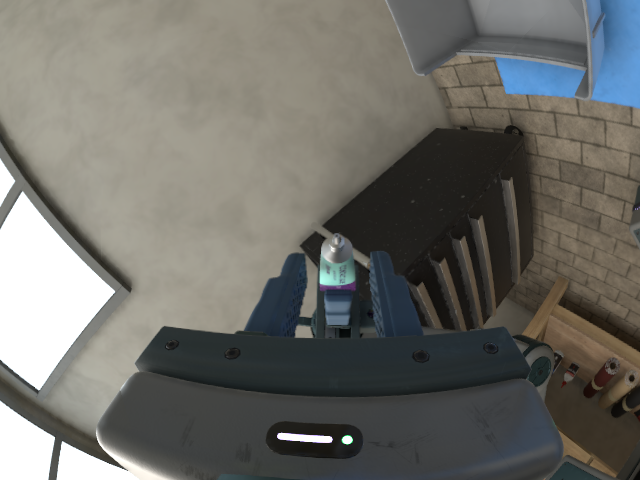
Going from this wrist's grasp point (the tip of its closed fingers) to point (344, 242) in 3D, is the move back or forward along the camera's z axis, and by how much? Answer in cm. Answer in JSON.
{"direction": "back", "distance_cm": 2.1}

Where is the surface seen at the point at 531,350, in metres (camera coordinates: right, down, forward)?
(0.355, 0.185, 0.347)

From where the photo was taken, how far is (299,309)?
138mm

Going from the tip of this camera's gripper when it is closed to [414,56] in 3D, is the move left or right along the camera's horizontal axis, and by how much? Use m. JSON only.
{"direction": "right", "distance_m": 0.069}

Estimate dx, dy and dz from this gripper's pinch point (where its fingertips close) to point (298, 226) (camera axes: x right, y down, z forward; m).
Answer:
(-0.091, -0.066, 0.879)

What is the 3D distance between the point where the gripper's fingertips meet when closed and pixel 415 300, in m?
0.687

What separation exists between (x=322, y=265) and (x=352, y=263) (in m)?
0.017

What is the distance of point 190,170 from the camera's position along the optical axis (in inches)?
31.82

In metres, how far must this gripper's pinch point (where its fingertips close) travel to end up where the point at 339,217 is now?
0.896

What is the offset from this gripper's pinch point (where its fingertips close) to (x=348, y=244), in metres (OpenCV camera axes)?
(0.005, -0.013, -0.013)

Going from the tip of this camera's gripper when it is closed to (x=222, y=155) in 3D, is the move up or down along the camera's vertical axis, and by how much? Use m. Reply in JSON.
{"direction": "up", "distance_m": 0.290}

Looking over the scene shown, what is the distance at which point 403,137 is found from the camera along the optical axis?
43.72 inches

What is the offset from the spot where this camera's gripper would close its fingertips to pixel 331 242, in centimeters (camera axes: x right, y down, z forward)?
(-0.5, -1.5, -2.1)

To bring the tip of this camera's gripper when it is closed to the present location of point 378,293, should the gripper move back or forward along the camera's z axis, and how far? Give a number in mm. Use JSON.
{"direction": "back", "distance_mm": 46}

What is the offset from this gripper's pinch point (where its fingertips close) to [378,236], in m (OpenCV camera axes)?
(0.170, -0.027, 0.685)

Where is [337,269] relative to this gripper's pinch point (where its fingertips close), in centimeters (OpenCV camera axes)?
(-0.1, 0.1, -0.8)

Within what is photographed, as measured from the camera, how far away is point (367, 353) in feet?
0.223

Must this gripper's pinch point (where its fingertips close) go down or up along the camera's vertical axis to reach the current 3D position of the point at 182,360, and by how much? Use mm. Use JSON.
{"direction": "down", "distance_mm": 18}

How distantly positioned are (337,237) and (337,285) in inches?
2.59
